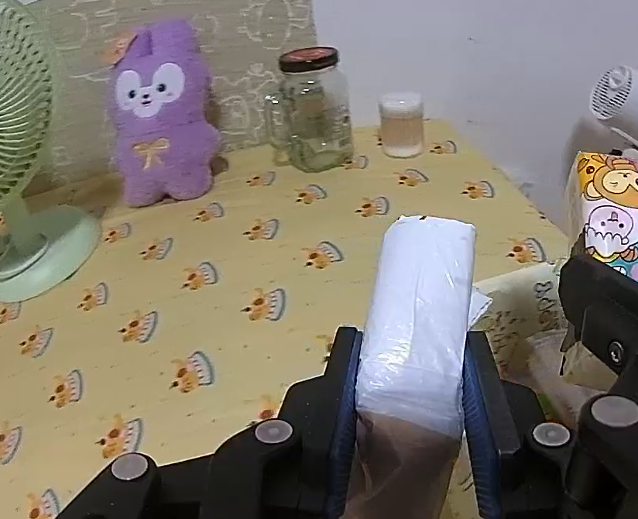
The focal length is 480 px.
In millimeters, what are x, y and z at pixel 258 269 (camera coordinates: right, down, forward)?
(-56, 9, 441)

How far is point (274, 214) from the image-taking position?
514 mm

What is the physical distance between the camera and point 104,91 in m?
0.58

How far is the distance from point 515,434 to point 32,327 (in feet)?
1.56

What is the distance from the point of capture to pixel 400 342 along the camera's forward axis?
10.7 cm

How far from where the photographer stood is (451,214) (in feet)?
1.53

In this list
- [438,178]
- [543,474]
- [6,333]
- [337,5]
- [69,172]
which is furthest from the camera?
[69,172]

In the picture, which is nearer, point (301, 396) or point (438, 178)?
point (301, 396)

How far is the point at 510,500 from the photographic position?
0.06m

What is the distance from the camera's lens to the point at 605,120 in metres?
0.57

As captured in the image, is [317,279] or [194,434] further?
[317,279]

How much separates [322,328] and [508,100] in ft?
1.76

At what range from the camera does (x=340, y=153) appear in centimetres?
57.8

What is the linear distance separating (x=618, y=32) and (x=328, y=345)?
73.5 cm

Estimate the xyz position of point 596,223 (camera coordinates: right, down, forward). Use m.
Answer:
(0.077, -0.009, 0.117)

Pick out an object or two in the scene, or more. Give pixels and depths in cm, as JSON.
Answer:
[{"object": "white tissue pack", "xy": [420, 321], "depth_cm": 11.0}, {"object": "tabletop", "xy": [90, 375], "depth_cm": 36.0}]

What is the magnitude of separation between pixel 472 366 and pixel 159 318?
0.35 meters

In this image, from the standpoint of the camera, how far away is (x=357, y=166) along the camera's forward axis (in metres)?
0.58
